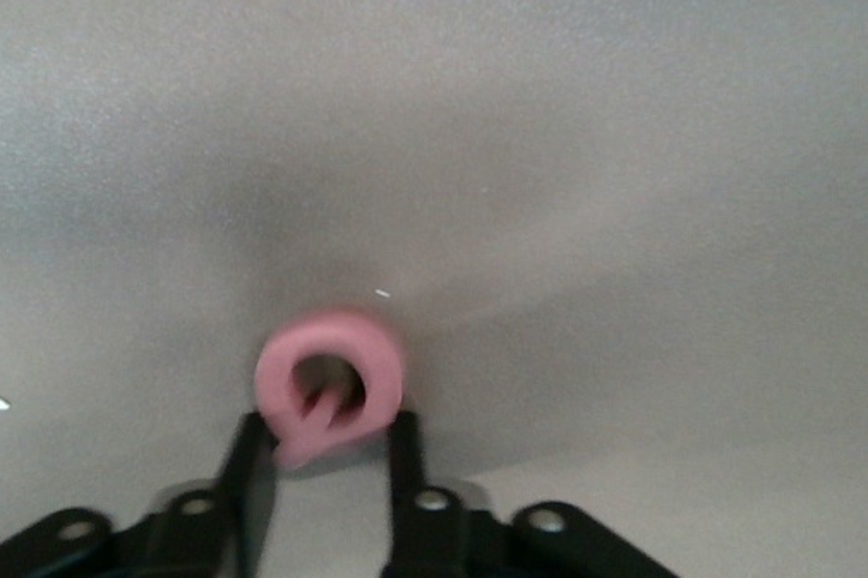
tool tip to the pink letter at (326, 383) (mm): 22
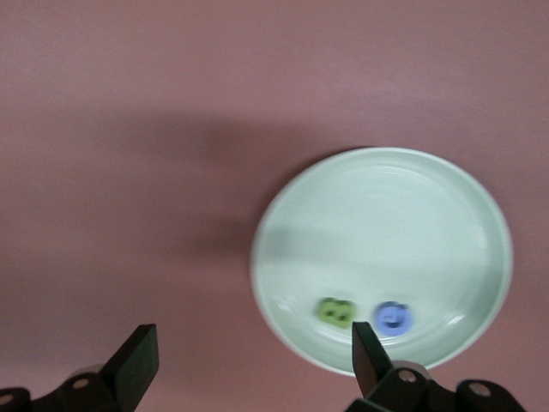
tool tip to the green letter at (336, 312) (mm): 145
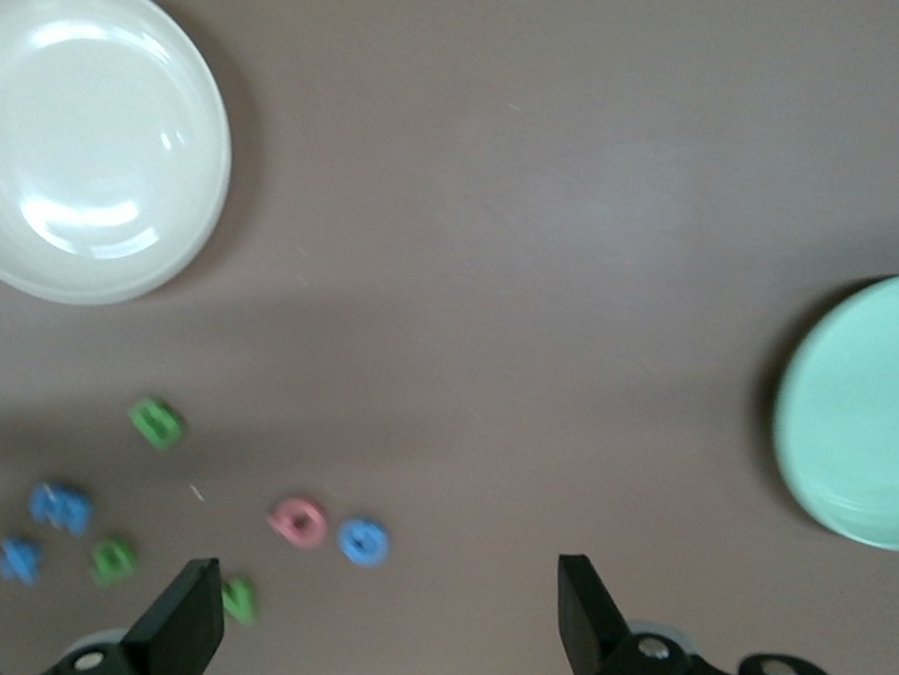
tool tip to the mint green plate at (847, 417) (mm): 401
